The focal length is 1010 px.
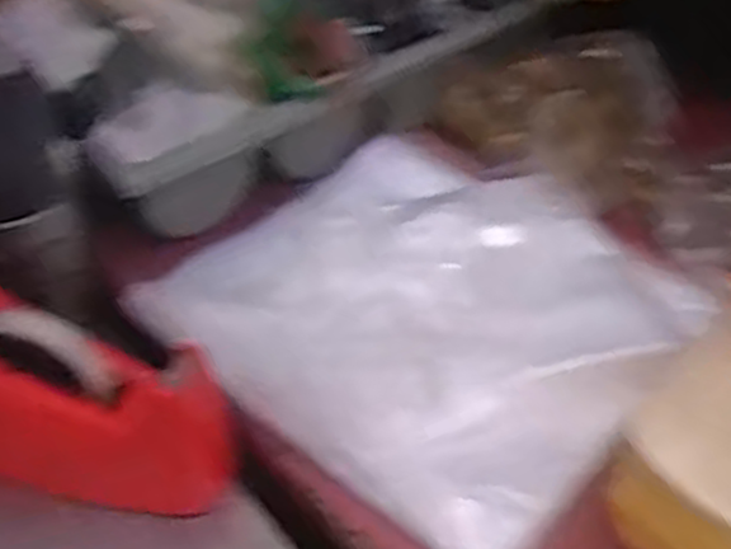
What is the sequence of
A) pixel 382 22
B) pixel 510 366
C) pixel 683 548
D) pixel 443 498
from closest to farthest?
pixel 683 548
pixel 443 498
pixel 510 366
pixel 382 22

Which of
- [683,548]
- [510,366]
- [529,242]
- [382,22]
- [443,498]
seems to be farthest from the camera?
[382,22]

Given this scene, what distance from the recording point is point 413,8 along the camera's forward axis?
823 millimetres

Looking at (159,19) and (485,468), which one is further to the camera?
(159,19)

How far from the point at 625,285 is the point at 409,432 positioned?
0.628ft

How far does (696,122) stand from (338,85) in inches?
12.66

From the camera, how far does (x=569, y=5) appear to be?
0.937 meters

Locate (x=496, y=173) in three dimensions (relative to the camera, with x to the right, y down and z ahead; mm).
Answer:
(105, -80, 804)

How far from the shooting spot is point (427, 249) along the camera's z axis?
0.729 meters

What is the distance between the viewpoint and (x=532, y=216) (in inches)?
29.36

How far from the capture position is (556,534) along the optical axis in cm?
55.4

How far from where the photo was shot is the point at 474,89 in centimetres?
83.8

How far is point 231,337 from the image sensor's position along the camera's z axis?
2.160 feet

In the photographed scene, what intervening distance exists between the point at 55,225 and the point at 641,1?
0.570 metres

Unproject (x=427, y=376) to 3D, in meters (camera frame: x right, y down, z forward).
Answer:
(0.039, 0.064, 0.636)

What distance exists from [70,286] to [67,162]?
0.086m

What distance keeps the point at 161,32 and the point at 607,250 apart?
430mm

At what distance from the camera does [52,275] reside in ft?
2.228

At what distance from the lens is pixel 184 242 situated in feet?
2.544

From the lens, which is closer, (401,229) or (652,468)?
(652,468)

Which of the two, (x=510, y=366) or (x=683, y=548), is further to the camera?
(x=510, y=366)

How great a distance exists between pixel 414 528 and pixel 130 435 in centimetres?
18.4

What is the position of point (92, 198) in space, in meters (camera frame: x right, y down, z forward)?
(-0.191, -0.053, 0.701)
